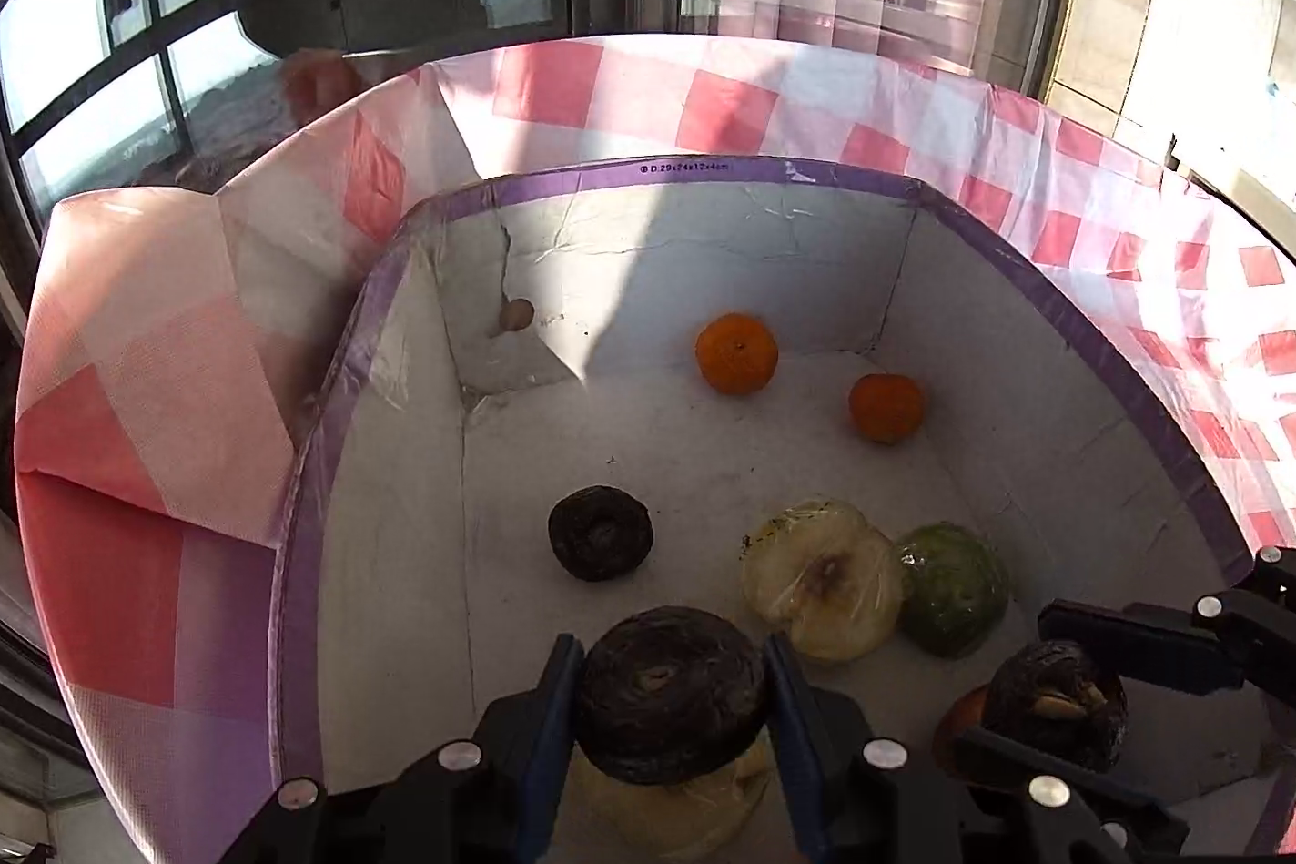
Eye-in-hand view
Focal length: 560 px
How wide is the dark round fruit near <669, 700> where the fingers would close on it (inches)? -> 1.4 inches
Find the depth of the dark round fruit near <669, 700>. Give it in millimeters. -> 99 millimeters
